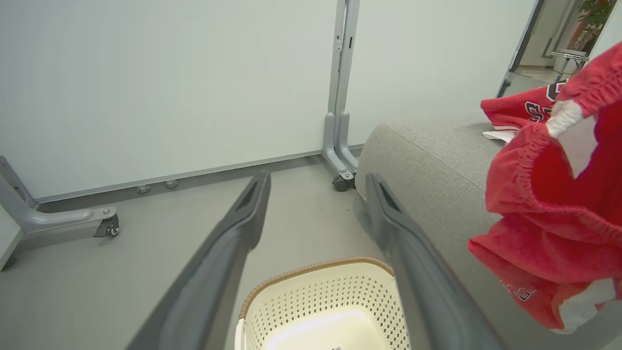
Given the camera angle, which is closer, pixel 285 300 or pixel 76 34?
pixel 285 300

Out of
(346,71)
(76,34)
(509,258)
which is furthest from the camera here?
(346,71)

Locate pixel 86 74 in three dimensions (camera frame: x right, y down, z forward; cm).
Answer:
(-55.3, -23.0, 55.6)

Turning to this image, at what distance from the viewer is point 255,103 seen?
0.77 metres

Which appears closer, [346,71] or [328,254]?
[328,254]

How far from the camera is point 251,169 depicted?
95.4 cm

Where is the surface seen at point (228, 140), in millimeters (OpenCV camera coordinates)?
(-279, -93, 799)

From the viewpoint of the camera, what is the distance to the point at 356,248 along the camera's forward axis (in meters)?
0.67

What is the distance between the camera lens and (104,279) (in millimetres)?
553

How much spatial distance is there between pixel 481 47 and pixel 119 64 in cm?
134.8

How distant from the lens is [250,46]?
26.88 inches

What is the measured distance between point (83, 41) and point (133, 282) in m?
0.58

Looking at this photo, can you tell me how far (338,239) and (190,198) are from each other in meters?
0.51

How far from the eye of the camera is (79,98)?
0.57 meters

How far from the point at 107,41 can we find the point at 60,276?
0.59 meters

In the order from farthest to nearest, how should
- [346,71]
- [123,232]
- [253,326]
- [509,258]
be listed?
1. [346,71]
2. [123,232]
3. [253,326]
4. [509,258]

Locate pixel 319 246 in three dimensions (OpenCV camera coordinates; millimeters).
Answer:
(24, 222, 672)

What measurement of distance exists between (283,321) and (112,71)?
71.8 centimetres

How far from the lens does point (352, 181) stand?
871 millimetres

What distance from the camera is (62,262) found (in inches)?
22.74

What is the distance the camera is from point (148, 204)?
76.5 cm

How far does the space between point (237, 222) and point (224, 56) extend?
71.1 cm
